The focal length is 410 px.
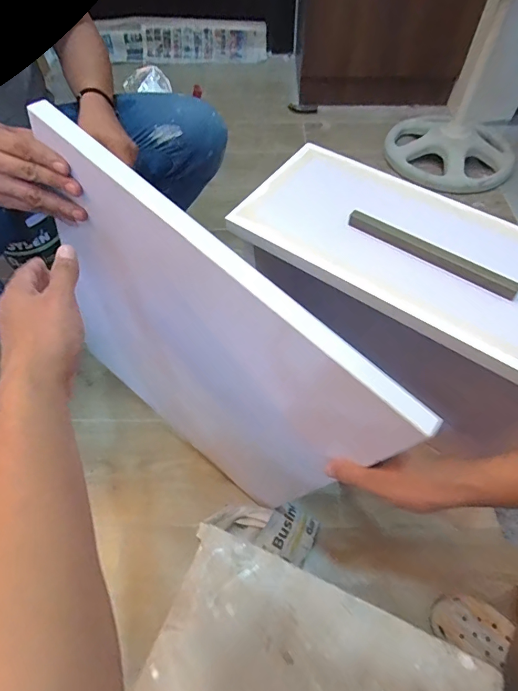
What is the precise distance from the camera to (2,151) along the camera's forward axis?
408mm

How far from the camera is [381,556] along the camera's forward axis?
2.399ft

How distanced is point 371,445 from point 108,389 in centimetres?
68.4

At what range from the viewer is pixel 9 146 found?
405mm

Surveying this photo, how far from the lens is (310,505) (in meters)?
0.751

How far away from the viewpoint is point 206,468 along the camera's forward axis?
2.665ft

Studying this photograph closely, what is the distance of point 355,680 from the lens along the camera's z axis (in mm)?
376

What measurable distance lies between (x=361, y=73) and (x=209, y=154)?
1.167 meters

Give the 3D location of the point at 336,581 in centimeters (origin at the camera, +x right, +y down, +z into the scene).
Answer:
(13.4, 40.6, 70.3)

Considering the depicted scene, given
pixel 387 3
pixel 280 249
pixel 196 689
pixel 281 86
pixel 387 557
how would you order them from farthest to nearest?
1. pixel 281 86
2. pixel 387 3
3. pixel 387 557
4. pixel 280 249
5. pixel 196 689

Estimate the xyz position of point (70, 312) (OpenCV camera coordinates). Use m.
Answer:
(-0.152, -0.026, 0.329)

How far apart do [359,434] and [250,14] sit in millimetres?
2111

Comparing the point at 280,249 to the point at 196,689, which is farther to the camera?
the point at 280,249

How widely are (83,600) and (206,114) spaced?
2.349 ft

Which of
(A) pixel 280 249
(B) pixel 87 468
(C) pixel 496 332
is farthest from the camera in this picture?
(B) pixel 87 468

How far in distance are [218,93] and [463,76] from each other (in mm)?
891

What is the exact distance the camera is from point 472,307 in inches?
21.40

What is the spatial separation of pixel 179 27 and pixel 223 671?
2.214 metres

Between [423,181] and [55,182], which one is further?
[423,181]

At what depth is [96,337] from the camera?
2.371 ft

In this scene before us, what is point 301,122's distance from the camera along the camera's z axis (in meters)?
1.522

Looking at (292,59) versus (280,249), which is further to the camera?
(292,59)

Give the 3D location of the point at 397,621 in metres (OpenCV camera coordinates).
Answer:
(0.136, 0.270, 0.400)
